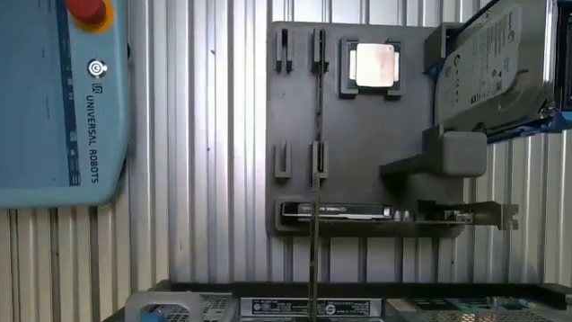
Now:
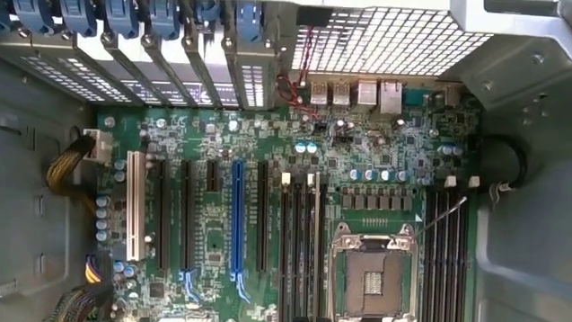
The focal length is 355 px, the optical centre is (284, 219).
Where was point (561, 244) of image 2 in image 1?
out of view
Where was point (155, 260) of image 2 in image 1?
out of view
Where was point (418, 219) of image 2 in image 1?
out of view
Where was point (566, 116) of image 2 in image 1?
out of view
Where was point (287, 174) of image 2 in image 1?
out of view
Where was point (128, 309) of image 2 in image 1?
out of view
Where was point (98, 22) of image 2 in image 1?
out of view
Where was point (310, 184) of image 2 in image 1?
out of view
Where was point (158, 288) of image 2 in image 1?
out of view
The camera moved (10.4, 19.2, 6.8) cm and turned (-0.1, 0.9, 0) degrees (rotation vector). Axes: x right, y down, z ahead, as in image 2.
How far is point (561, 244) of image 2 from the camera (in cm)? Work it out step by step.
Same point in image 1: out of view, so can't triangulate
Depth by eye ≈ 21.9 cm
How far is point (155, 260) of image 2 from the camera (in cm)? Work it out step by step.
Same point in image 1: out of view, so can't triangulate
Depth by eye ≈ 28.9 cm
